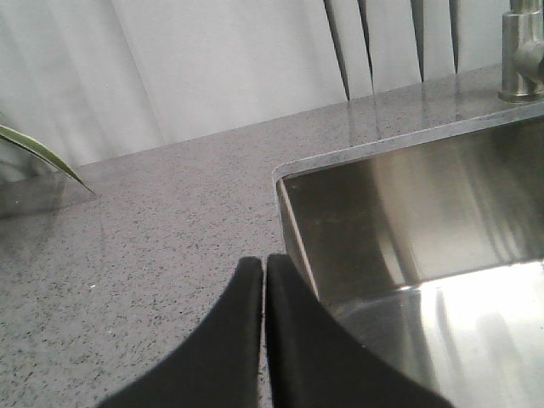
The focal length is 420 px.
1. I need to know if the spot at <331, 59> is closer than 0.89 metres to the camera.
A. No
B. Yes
B
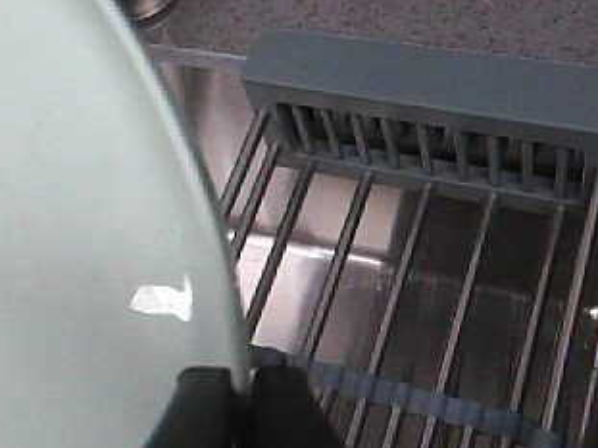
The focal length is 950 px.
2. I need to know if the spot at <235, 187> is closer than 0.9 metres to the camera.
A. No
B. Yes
B
